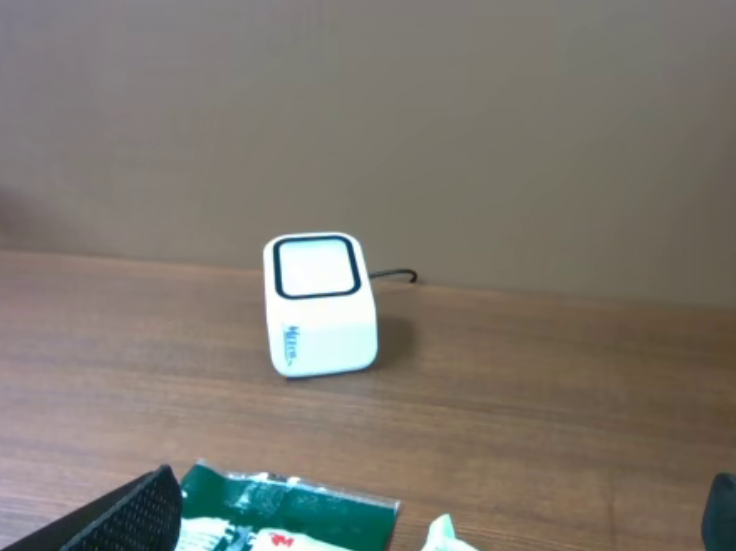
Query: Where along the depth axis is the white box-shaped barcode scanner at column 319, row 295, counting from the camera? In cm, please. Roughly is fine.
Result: about 45 centimetres
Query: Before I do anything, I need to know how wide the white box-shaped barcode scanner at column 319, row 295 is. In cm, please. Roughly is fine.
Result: about 9 centimetres
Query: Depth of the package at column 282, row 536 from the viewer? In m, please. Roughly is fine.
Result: about 0.30 metres
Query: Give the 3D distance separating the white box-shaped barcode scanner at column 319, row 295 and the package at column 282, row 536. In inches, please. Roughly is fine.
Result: about 8 inches
